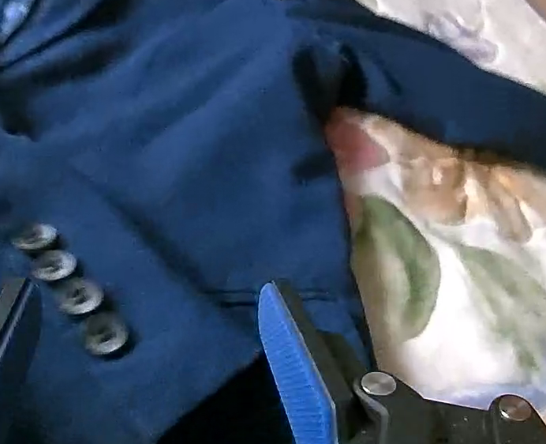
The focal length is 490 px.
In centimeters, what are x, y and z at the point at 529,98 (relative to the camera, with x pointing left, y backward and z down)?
(-21.4, -36.1, -9.1)

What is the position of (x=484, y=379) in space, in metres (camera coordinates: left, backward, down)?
(-0.105, -0.219, 0.076)

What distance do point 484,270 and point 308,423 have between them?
215 mm

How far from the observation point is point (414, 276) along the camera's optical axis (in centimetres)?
26.0

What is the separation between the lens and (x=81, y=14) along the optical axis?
1.157 feet

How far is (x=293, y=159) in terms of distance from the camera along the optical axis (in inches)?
10.91

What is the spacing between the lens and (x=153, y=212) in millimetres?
247

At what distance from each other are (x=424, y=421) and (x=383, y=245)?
0.20 m

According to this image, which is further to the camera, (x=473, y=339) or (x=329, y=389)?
(x=473, y=339)

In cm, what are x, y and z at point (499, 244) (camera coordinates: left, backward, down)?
(-14.0, -28.6, 1.6)

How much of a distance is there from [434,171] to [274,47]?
0.14m

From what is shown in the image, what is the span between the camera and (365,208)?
11.22 inches

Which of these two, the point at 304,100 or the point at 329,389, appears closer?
the point at 329,389

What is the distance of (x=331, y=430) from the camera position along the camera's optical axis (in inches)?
3.06

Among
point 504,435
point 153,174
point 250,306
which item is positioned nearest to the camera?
point 504,435

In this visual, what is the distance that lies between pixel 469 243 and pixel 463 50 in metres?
0.28

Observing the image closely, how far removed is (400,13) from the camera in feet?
1.64

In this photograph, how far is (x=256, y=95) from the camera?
0.31 m

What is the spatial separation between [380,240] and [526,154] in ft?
0.52

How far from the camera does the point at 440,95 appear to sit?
1.143ft

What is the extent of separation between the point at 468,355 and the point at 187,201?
164mm

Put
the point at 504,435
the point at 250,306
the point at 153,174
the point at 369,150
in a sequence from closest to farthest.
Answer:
the point at 504,435 < the point at 250,306 < the point at 153,174 < the point at 369,150

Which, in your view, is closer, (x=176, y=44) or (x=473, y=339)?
(x=473, y=339)
